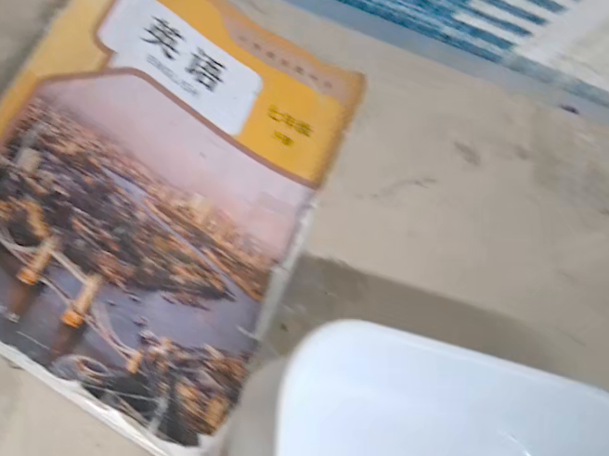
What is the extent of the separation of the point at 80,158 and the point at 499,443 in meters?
0.308

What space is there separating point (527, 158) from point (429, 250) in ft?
0.470

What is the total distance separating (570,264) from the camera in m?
0.554

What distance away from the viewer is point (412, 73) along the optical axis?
51.9 cm

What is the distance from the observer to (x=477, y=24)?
1.852 ft

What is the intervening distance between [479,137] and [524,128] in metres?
0.055

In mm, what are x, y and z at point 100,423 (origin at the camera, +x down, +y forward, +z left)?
(89, 286, 96)

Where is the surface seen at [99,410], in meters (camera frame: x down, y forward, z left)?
(0.080, 0.274, 0.093)

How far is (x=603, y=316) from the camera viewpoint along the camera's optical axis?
1.827 feet

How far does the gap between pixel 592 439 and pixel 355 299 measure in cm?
14.7

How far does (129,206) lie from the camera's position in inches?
12.49

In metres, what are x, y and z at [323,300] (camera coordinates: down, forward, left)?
(0.041, 0.397, -0.007)

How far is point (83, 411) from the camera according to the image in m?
0.282

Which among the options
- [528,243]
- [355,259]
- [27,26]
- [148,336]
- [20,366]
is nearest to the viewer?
[20,366]

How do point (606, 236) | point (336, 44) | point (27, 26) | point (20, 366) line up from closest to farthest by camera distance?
point (20, 366) < point (27, 26) < point (336, 44) < point (606, 236)

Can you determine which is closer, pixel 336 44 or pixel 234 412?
pixel 234 412

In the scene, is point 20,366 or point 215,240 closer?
point 20,366

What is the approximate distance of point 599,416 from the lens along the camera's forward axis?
41.8cm

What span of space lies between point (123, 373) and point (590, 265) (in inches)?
15.79

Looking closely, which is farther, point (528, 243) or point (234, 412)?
point (528, 243)

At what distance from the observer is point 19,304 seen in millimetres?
262

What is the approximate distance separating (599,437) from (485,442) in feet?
0.181

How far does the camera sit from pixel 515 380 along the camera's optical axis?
38.7cm
